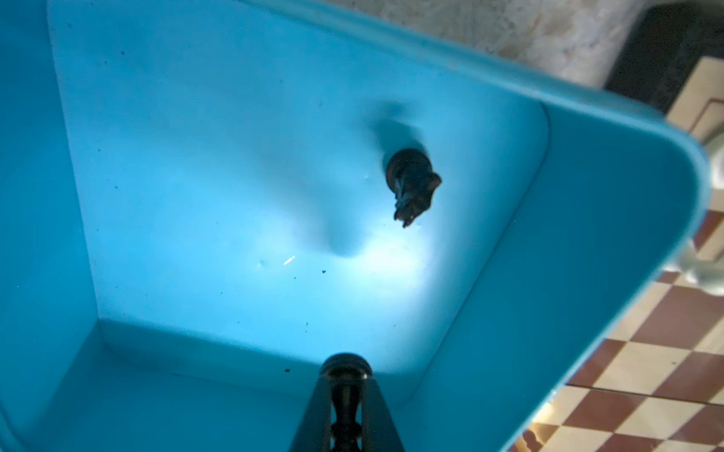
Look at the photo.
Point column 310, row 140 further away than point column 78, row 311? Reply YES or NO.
NO

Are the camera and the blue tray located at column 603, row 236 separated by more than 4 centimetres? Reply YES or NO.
YES

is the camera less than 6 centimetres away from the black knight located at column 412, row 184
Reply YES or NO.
NO

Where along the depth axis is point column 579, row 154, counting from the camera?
9.5 centimetres

